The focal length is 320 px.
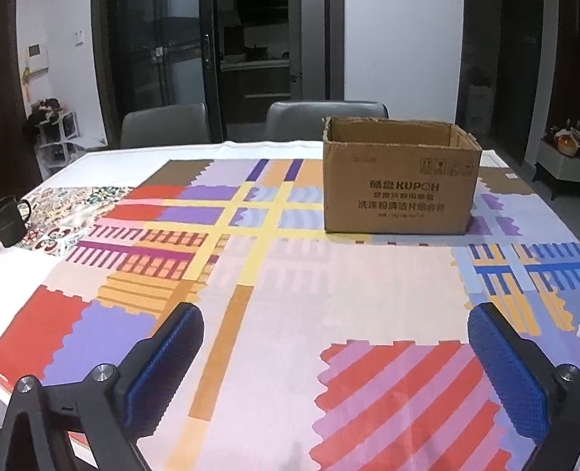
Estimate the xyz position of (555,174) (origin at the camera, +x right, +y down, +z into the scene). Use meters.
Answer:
(1.972, -0.437, 1.780)

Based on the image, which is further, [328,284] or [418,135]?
[418,135]

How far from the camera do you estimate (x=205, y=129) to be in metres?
1.041

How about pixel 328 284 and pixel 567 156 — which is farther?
pixel 567 156

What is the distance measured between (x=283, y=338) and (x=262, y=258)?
0.498ft

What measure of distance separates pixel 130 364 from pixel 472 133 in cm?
395.7

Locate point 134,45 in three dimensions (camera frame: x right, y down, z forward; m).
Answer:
(-1.034, -1.157, 1.613)

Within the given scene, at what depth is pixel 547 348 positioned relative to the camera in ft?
0.888

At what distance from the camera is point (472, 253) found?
436mm

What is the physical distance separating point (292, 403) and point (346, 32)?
1.548 metres

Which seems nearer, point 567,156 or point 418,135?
point 418,135

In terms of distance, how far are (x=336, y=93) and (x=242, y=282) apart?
1351 mm

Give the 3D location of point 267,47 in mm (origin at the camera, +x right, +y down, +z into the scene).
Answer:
(-327, -2199, 3352)

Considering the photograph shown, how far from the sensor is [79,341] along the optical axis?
34.7cm

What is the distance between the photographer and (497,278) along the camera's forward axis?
0.383 m

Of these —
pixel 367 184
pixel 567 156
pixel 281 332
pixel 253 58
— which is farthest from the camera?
pixel 253 58

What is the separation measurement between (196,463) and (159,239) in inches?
15.22

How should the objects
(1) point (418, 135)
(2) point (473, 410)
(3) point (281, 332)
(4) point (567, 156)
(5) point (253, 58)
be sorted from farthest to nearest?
(5) point (253, 58) > (4) point (567, 156) > (1) point (418, 135) > (3) point (281, 332) > (2) point (473, 410)

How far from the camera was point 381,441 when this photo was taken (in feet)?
0.773

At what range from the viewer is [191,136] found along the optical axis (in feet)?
3.427

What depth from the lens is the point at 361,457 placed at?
0.226 metres

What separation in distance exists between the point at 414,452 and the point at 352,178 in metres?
0.356

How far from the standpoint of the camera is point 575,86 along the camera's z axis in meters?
1.595
